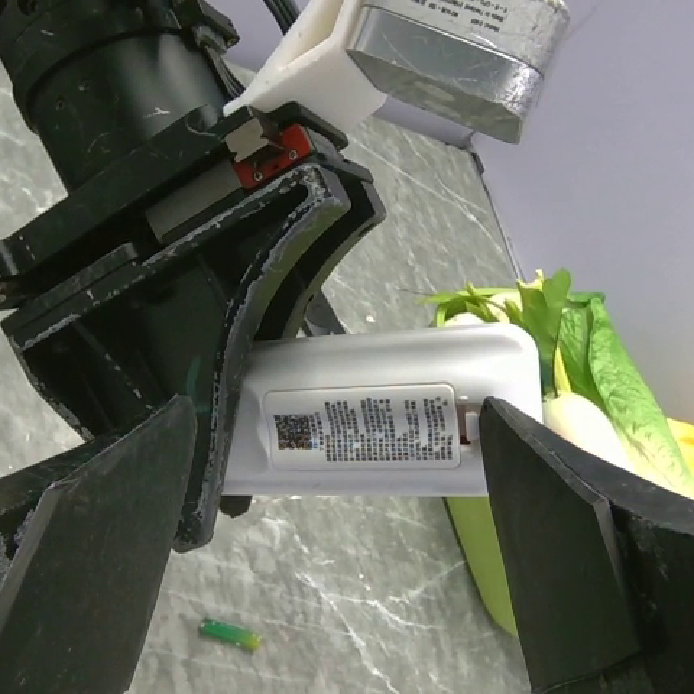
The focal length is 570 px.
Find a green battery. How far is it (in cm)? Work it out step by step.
Location: (217, 629)
Opposite edges: (201, 624), (260, 644)
Span in pixels = √((260 − 201)² + (644 − 624)²) = 62 px
Physical span ≈ 4.4 cm
Depth = focal length × physical span ÷ span in pixels = 570 × 4.4 ÷ 62 = 40.5 cm
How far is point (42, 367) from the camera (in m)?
0.16
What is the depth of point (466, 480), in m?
0.16
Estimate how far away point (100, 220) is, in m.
0.14
